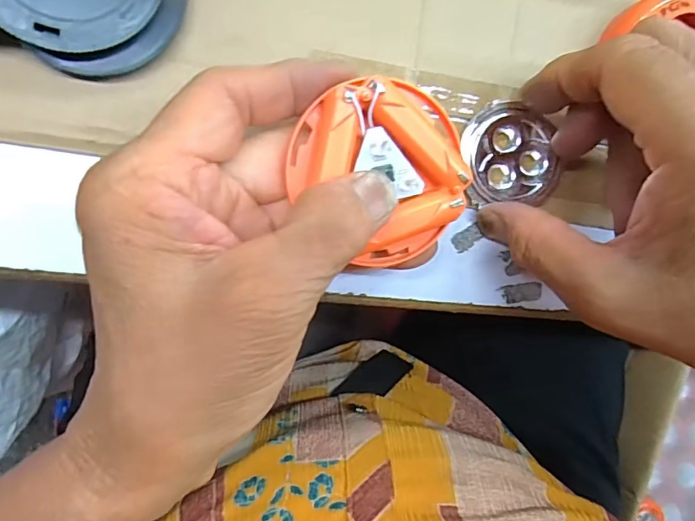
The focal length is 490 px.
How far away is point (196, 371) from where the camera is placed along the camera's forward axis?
0.405 feet

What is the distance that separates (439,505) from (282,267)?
175mm

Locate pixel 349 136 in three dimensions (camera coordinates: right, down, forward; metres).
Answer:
(0.000, -0.041, 0.161)

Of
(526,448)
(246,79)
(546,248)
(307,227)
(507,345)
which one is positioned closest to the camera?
(307,227)

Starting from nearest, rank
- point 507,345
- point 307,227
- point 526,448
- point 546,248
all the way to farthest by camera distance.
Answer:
point 307,227, point 546,248, point 526,448, point 507,345

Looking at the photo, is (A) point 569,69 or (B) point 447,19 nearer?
(A) point 569,69

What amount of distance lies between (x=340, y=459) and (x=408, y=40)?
0.655ft

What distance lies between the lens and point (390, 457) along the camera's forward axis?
250 millimetres

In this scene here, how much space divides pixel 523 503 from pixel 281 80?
235mm

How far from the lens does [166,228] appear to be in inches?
5.13

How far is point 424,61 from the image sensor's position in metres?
0.207

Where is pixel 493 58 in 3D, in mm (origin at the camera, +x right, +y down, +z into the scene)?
(64, -89, 214)

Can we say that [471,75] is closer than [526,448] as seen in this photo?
Yes

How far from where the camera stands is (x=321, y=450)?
0.248 meters

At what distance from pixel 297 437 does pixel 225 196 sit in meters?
0.152

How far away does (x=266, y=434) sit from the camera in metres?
0.263

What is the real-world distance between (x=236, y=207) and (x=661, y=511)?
85.6 centimetres

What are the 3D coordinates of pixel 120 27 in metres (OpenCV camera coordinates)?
(-0.083, -0.085, 0.175)

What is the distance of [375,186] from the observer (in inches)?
5.98

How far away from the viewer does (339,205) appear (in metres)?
0.131

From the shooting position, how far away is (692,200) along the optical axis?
0.462 ft

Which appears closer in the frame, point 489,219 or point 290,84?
point 290,84

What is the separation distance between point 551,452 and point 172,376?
327mm
